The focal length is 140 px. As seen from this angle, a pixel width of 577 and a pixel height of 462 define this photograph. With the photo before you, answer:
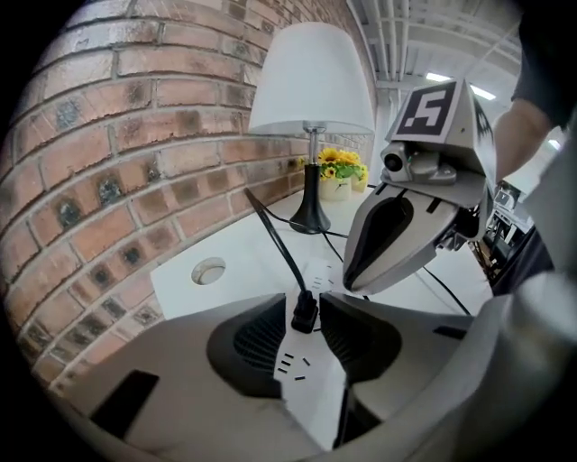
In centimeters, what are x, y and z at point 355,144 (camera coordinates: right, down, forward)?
(56.2, -79.2, 116.5)

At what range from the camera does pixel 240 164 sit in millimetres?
281

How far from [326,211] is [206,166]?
0.30 meters

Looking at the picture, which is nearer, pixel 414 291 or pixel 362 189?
pixel 414 291

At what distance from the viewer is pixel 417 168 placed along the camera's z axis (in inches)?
3.24

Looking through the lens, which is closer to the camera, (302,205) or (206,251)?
(206,251)

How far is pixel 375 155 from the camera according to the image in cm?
286.5

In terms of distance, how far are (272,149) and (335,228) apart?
0.28m

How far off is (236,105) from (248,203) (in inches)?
9.09

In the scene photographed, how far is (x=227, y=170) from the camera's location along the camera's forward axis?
26.1 cm

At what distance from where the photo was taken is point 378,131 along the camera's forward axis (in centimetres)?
258.0

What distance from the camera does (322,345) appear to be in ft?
0.35

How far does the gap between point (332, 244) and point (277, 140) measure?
32.2 centimetres

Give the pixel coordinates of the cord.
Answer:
(271, 230)

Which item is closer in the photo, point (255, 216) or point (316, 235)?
point (316, 235)

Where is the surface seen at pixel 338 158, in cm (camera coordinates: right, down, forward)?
(11.8, -19.7, 36.8)

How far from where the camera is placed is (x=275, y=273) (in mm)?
191

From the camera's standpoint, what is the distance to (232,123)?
226 mm
